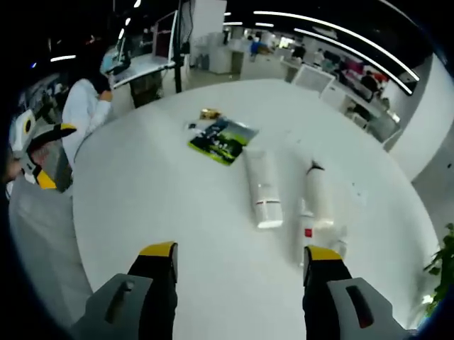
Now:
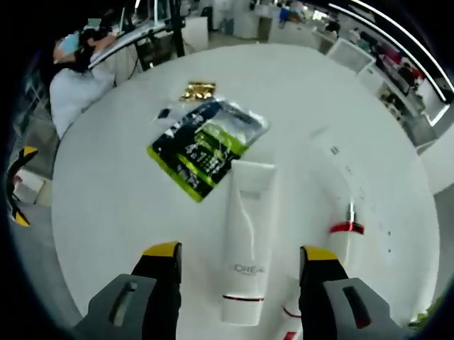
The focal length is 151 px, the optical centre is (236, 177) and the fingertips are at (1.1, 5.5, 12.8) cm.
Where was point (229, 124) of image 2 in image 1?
[236, 131]
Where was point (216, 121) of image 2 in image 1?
[228, 130]
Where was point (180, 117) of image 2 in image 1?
[204, 128]
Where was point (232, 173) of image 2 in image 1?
[244, 152]
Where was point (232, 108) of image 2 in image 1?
[236, 124]
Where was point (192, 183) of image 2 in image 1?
[222, 157]
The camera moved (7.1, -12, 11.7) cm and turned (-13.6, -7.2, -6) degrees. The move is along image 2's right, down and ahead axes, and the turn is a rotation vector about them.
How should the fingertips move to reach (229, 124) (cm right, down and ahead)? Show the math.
Match in image 1: (236, 131)
Lens distortion: small
Corrected for the turn = (236, 131) rotated by (13.6, 7.2, 6) degrees = (264, 89)
Shift in x = 264 - 229 = 35 px
Pixels from centre = 264 - 236 = 28 px
Depth = (focal length * move right - pixels from centre * move ahead) / shift = (151 * 7.1 - 28 * 11.7) / 35 = (1072.1 - 327.6) / 35 = 744.5 / 35 = 21.3 cm
Right of the camera ~ -1.0 cm
Down from the camera ~ -7.9 cm
From the fingertips = (right, down, depth) - fingertips = (-1.0, -7.9, 21.3) - (1.1, 5.5, 12.8) = (-2.1, -13.4, 8.5) cm
Would the fingertips close on that exact spot? no
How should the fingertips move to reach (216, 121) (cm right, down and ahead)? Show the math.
Match in image 1: (228, 130)
Lens distortion: small
Corrected for the turn = (228, 130) rotated by (13.6, 7.2, 6) degrees = (255, 87)
Shift in x = 255 - 216 = 39 px
Pixels from centre = 255 - 236 = 19 px
Depth = (focal length * move right - pixels from centre * move ahead) / shift = (151 * 7.1 - 19 * 11.7) / 39 = (1072.1 - 222.3) / 39 = 849.8 / 39 = 21.8 cm
Right of the camera ~ -3.1 cm
Down from the camera ~ -8.6 cm
From the fingertips = (right, down, depth) - fingertips = (-3.1, -8.6, 21.8) - (1.1, 5.5, 12.8) = (-4.2, -14.1, 9.0) cm
Would the fingertips close on that exact spot? no
